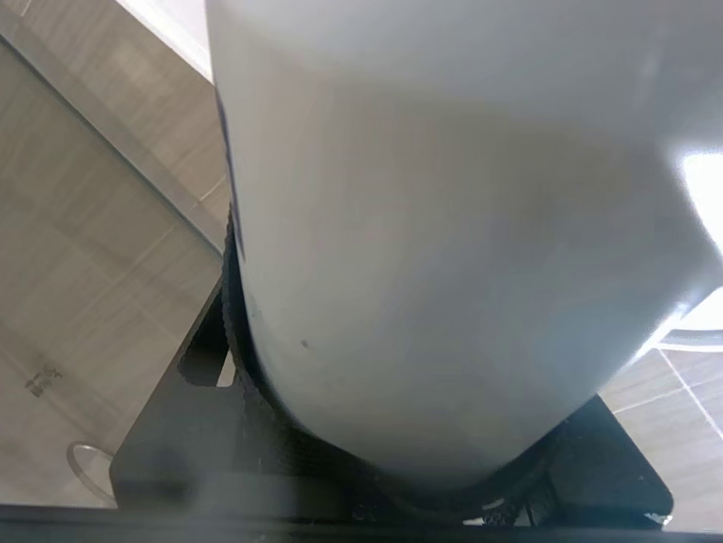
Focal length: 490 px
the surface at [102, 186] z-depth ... 51.5 centimetres
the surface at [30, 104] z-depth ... 47.2 centimetres
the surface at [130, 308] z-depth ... 59.7 centimetres
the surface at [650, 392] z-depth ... 59.2 centimetres
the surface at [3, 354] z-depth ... 64.6 centimetres
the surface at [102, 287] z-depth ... 58.2 centimetres
